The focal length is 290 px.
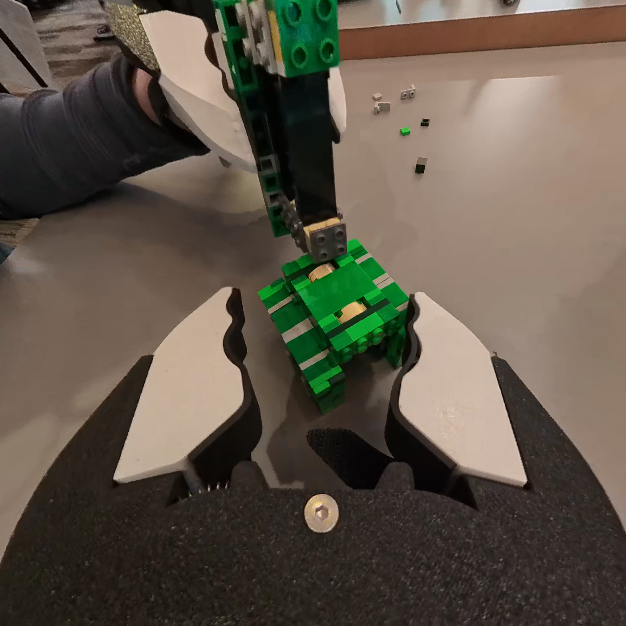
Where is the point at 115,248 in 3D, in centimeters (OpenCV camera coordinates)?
(-17.5, -5.9, 26.9)

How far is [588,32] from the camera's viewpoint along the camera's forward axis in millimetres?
302

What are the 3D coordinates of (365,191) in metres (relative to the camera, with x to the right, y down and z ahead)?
(0.047, -0.108, 0.255)

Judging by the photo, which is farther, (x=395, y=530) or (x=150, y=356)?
(x=150, y=356)

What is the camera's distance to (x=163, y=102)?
15.1 cm

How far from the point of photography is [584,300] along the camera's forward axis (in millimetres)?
176

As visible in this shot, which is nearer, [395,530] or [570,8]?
[395,530]

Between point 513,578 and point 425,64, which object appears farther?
point 425,64

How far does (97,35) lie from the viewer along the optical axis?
104.63 inches

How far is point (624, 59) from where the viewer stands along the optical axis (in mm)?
286

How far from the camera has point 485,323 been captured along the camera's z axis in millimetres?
180

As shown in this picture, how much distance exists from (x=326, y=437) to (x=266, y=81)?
0.167 m

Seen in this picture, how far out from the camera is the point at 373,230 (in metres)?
0.232

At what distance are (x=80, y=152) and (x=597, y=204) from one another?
1.358 feet

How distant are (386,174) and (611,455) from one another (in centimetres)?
24.6

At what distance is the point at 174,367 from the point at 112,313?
189 mm

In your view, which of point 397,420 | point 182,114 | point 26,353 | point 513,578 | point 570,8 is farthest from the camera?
point 570,8

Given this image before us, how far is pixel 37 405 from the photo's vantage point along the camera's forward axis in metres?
0.205

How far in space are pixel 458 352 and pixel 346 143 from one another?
275mm

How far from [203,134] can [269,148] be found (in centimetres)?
2.8

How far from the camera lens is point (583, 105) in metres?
0.263

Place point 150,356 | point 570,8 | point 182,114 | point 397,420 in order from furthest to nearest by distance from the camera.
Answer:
point 570,8 → point 182,114 → point 150,356 → point 397,420

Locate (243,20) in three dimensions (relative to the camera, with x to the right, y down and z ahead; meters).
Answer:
(-0.022, -0.094, 0.094)
